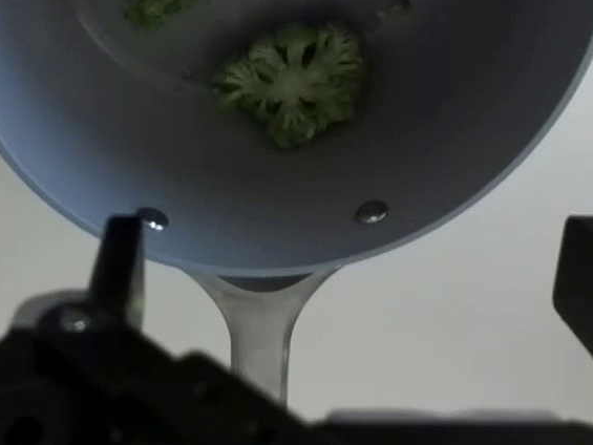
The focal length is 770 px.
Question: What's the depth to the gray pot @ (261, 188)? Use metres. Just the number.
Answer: 0.321

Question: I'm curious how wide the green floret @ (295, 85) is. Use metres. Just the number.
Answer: 0.060

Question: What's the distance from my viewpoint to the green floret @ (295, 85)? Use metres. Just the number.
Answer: 0.329

